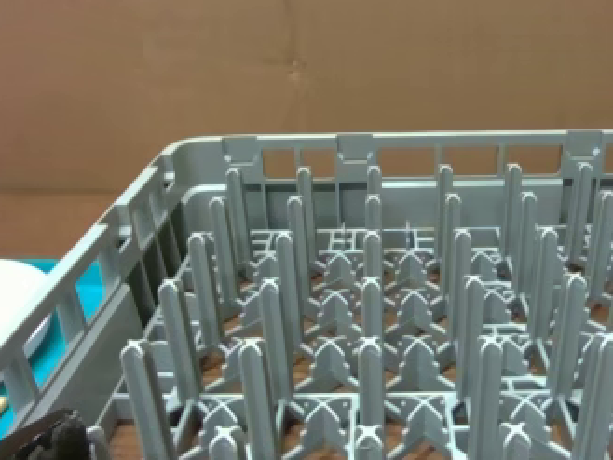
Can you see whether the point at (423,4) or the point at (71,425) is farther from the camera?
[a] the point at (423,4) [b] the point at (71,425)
[a] the point at (423,4)
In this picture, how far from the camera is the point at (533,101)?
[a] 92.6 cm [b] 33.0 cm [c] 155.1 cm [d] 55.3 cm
[d] 55.3 cm
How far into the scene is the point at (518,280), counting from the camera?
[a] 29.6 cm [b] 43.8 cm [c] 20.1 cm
[b] 43.8 cm
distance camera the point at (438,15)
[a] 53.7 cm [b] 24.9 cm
[a] 53.7 cm
